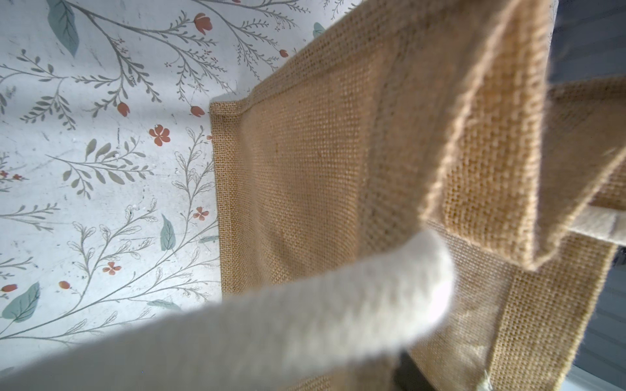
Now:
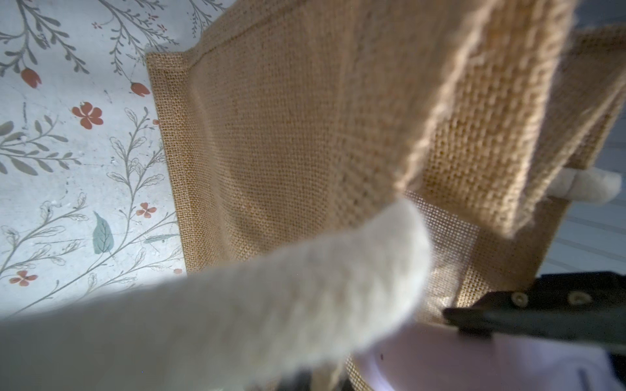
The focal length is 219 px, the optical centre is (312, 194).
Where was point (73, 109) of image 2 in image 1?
[150, 131]
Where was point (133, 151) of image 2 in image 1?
[191, 162]
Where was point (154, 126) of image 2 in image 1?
[208, 141]
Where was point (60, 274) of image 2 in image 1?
[136, 266]
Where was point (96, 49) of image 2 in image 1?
[167, 82]
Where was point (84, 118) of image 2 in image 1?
[157, 137]
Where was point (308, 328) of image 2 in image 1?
moved
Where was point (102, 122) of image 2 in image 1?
[169, 140]
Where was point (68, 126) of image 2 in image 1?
[146, 144]
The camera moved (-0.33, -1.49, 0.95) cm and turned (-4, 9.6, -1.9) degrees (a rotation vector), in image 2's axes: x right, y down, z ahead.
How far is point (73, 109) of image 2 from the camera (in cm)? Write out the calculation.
In image 1: (150, 131)
Lens distortion: small
Corrected for the turn = (150, 131) rotated by (4, -9.6, 1.9) degrees = (82, 95)
Shift in y = 95 − 109 = -14 px
Pixels from centre = 95 − 194 = -99 px
Depth = (focal length × move down − pixels from centre × move ahead) ÷ shift = (219 × (-1.49) − (-99) × 0.95) ÷ (-14) = (-326.31 − (-94.05)) ÷ (-14) = -232.26 ÷ (-14) = 16.6 cm
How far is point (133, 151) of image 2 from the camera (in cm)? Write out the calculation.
In image 1: (191, 162)
Lens distortion: small
Corrected for the turn = (191, 162) rotated by (4, -9.6, 1.9) degrees = (137, 136)
Shift in y = 136 − 151 = -15 px
Pixels from centre = 136 − 194 = -58 px
Depth = (focal length × move down − pixels from centre × move ahead) ÷ shift = (219 × (-1.49) − (-58) × 0.95) ÷ (-15) = (-326.31 − (-55.1)) ÷ (-15) = -271.21 ÷ (-15) = 18.1 cm
